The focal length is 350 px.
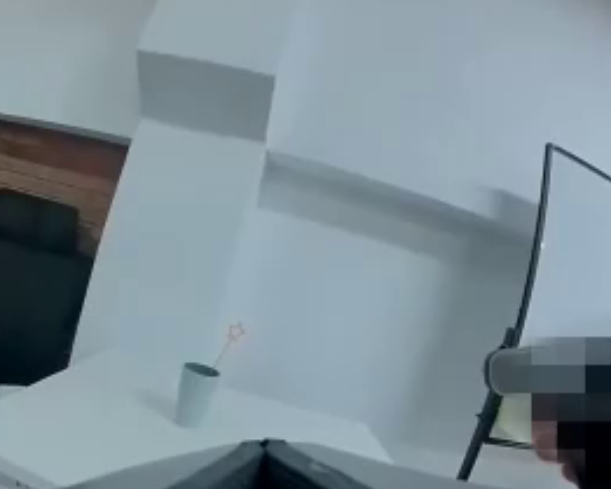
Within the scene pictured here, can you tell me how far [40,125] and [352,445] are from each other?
148.4cm

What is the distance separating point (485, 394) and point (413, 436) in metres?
0.321

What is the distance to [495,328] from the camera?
4.094 ft

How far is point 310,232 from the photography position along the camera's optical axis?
1202 millimetres

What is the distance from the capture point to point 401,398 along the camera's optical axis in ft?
3.865

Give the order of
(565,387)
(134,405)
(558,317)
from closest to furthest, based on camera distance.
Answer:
1. (565,387)
2. (134,405)
3. (558,317)

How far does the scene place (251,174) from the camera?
101.4cm

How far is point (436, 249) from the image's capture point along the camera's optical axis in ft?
4.100

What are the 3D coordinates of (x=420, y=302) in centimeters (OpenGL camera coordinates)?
(40.6, -20.2, -122.2)

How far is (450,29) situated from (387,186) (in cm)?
68.3

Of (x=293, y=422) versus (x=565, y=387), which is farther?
(x=293, y=422)

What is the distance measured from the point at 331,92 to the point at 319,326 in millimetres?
766

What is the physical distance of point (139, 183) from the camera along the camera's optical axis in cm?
97.4

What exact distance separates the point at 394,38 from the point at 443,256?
0.781 m

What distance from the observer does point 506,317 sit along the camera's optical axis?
4.129 ft

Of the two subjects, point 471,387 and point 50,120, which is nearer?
point 50,120

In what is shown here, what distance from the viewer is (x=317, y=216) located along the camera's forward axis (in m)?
1.211

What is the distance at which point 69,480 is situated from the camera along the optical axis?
1.102ft

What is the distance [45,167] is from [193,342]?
917mm

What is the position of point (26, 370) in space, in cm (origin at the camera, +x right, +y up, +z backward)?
(-85.9, -38.8, -84.9)

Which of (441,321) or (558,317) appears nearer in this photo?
(558,317)

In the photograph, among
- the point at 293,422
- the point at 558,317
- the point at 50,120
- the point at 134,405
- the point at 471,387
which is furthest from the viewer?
the point at 471,387

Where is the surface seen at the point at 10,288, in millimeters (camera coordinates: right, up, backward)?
(-919, -128, -872)
